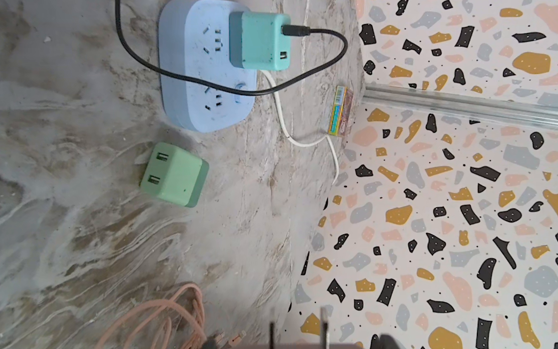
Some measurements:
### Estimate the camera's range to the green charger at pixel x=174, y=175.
10.5 inches

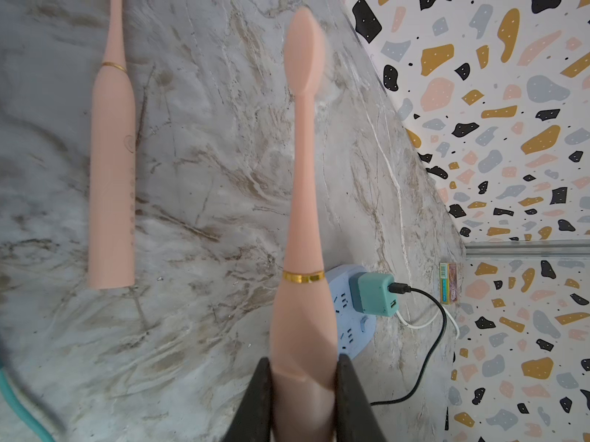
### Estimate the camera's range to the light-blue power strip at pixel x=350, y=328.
11.4 inches

